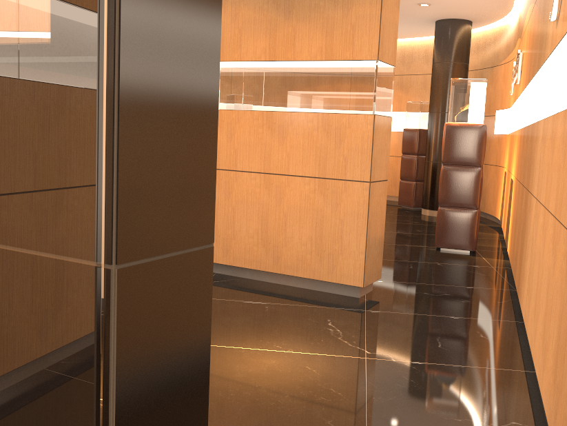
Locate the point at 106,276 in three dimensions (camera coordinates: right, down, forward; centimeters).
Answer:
(-42, 15, 146)

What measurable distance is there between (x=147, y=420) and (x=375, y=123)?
11.2 ft

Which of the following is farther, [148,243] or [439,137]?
[439,137]

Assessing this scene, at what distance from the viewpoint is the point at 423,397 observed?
3.02 m

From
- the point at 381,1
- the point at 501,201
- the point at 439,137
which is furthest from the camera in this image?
the point at 439,137

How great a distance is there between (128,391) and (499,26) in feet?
33.3

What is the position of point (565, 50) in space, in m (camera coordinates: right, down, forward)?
(1.45, -0.83, 3.07)

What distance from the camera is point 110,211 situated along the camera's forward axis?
1.43m

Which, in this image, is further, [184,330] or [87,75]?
[184,330]

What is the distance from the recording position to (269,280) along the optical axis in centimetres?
525

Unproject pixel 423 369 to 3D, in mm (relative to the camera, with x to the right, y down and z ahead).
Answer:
(784, 874, 3397)

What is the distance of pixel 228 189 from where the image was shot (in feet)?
17.4

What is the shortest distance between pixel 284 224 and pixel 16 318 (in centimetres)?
391

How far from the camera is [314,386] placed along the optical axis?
311 cm

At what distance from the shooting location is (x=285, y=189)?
504cm

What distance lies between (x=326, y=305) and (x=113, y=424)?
321cm

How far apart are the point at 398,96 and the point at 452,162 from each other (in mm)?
5841

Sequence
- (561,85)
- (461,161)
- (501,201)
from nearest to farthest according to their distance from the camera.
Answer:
(561,85), (461,161), (501,201)

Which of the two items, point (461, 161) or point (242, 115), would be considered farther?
point (461, 161)

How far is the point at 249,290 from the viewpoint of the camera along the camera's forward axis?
16.3ft

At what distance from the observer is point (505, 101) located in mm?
9671

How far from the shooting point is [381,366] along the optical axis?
341 cm

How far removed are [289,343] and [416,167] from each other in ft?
26.4
